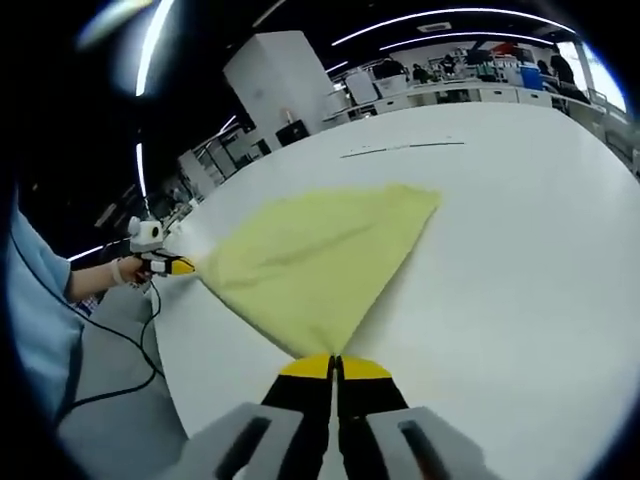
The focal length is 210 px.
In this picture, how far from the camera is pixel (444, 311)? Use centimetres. 12.6 cm
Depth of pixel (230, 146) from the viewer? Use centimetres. 464.5 cm
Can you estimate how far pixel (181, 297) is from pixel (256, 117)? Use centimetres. 327.0 cm
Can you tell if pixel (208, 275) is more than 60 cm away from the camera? nope
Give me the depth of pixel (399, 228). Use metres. 0.189 m
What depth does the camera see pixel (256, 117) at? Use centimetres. 258.5 cm
